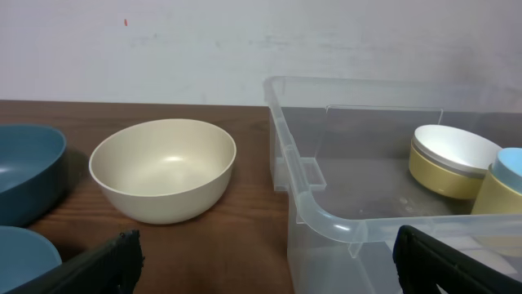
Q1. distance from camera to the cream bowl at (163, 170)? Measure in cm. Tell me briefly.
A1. The estimated depth of the cream bowl at (163, 170) from the camera is 36.9 centimetres.

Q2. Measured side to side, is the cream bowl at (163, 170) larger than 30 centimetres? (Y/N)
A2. N

